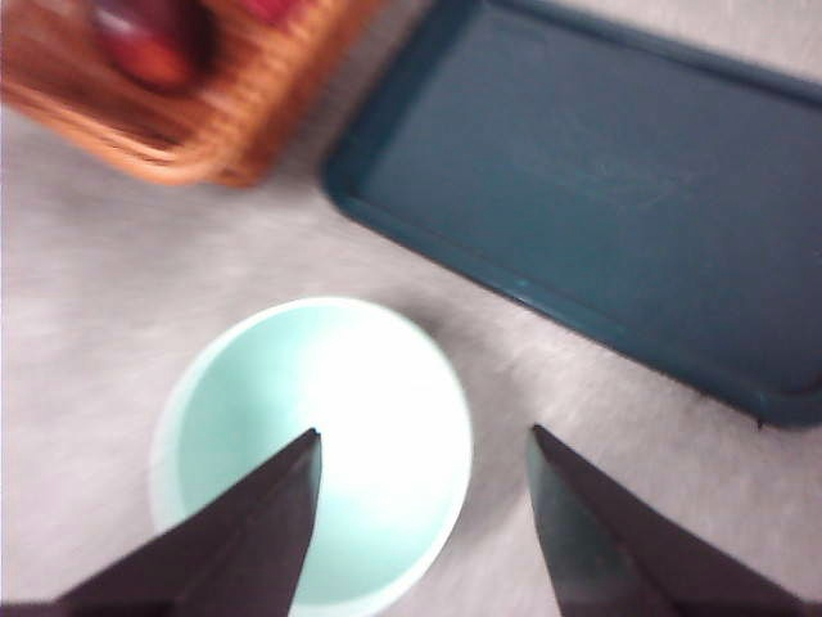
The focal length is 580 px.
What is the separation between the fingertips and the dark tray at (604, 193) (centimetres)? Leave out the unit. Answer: 19.6
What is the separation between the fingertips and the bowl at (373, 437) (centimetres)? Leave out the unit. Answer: 14.7
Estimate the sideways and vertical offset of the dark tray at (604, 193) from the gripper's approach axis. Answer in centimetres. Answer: right: 8.7, then up: 2.2
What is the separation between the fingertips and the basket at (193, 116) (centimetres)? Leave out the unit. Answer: 28.7
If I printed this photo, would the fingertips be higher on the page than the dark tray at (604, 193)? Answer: no
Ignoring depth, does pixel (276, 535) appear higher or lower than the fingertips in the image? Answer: lower
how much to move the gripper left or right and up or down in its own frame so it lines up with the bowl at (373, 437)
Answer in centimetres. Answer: left: 2.3, then down: 8.0
